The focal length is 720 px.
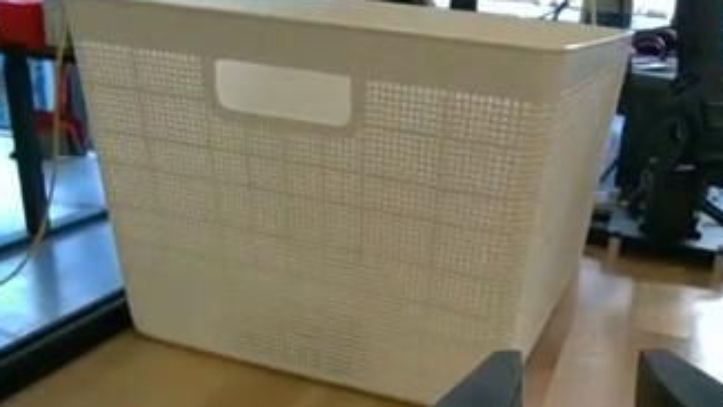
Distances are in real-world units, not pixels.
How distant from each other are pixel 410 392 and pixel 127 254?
8.01 inches

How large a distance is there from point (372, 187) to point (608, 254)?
0.387 metres

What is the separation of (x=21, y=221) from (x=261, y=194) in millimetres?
3067

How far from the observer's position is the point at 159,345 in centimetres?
50.6

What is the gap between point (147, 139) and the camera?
0.456m

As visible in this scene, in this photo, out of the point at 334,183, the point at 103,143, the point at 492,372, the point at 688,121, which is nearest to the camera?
the point at 492,372

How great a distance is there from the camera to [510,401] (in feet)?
0.275

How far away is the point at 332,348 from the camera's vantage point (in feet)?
1.496

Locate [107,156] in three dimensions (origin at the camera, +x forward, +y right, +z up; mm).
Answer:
(475, -150, 27)

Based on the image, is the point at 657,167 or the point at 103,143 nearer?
the point at 103,143

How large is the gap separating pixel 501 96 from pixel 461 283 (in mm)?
111

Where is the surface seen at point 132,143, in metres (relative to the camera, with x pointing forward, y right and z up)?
(0.462, -0.132, 0.034)

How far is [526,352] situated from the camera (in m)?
0.456

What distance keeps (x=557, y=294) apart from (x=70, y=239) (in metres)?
2.787

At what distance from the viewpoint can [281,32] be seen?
0.394 meters

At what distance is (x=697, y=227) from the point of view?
27.68 inches

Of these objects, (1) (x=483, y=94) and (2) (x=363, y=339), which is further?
(2) (x=363, y=339)

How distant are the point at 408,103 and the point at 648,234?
422 mm

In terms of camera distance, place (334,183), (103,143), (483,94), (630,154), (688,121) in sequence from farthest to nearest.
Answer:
(630,154) > (688,121) > (103,143) > (334,183) > (483,94)

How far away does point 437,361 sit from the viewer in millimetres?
431

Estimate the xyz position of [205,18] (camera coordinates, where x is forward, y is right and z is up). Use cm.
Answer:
(40.8, -7.9, 9.6)

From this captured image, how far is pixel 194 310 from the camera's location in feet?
1.604

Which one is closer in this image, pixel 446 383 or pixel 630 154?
pixel 446 383
